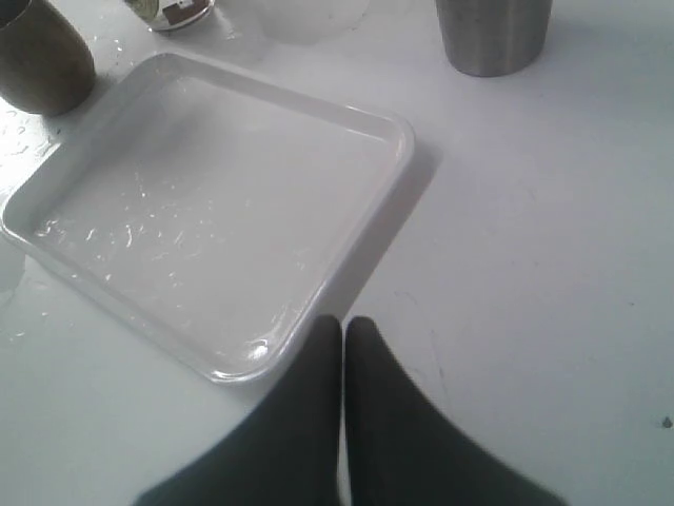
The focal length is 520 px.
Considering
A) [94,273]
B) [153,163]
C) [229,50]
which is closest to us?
[94,273]

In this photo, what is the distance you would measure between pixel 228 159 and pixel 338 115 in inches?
3.09

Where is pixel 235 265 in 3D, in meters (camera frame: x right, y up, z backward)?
(-0.057, -0.020, -0.296)

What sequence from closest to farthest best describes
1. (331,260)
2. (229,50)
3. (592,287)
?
(592,287), (331,260), (229,50)

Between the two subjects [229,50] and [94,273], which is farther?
[229,50]

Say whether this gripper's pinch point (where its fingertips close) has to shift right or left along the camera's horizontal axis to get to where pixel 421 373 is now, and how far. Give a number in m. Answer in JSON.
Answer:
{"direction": "right", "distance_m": 0.038}

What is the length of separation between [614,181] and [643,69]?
3.25 inches

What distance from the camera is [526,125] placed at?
0.298 meters

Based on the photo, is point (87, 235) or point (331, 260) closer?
point (331, 260)

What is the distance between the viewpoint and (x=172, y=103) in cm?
38.9

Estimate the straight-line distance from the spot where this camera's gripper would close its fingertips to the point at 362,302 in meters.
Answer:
0.145

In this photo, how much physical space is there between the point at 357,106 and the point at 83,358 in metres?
0.215

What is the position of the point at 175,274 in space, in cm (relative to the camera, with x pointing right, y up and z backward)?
(-9.3, -2.5, -30.3)

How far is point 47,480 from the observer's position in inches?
10.07

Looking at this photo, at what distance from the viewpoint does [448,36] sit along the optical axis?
0.317m

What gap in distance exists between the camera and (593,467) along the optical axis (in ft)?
0.666

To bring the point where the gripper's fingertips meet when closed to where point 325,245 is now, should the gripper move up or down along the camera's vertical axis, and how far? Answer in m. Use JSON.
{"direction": "up", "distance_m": 0.026}

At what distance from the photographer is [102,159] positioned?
1.228 feet

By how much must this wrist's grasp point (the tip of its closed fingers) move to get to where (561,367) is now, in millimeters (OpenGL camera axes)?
(96, -25, -105)

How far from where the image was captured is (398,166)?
29.4 centimetres

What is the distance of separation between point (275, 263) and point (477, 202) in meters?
0.115

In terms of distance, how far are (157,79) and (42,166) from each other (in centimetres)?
10.6

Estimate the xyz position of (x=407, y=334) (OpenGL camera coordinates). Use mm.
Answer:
(34, -50, -250)

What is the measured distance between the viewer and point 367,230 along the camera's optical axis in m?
0.282

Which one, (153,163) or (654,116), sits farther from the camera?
(153,163)

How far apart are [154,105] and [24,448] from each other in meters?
0.241

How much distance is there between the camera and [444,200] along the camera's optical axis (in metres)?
0.285
